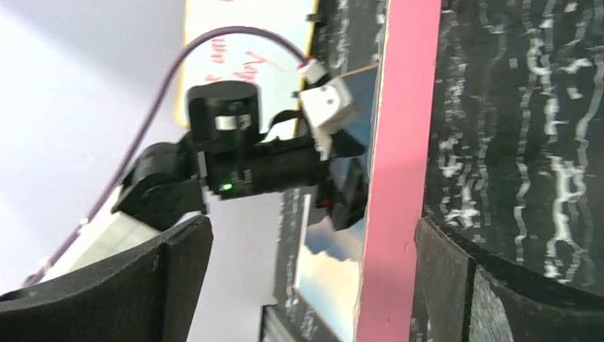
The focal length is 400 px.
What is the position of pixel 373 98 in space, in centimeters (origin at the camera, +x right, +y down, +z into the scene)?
(10.2, -10.3, 56.3)

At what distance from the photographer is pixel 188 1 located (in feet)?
2.97

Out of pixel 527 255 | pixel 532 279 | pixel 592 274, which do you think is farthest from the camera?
pixel 527 255

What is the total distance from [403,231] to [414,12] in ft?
0.29

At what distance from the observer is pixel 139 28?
881 mm

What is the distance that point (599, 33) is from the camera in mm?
265

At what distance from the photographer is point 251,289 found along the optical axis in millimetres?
970

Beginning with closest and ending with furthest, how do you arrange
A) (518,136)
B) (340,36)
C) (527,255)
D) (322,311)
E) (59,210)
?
(527,255) → (518,136) → (322,311) → (340,36) → (59,210)

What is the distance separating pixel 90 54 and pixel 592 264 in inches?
36.35

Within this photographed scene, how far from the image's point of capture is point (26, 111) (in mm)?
826

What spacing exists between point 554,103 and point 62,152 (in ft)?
2.88

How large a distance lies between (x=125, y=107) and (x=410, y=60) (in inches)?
32.91

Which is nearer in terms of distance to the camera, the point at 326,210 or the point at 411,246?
the point at 411,246

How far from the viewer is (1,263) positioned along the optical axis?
819 millimetres

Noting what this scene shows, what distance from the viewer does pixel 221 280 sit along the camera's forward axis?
3.110 ft

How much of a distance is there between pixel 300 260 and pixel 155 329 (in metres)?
0.69

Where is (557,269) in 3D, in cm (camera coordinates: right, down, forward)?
(18.7, 7.2, 27.7)

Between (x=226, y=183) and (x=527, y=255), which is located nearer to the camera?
(x=527, y=255)

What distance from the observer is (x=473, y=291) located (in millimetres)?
87

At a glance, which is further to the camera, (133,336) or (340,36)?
(340,36)

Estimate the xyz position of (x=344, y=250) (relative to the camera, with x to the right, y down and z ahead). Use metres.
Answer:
(0.066, 0.120, 0.605)

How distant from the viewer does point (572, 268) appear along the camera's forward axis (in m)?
0.27

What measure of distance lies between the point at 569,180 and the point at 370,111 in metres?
0.32
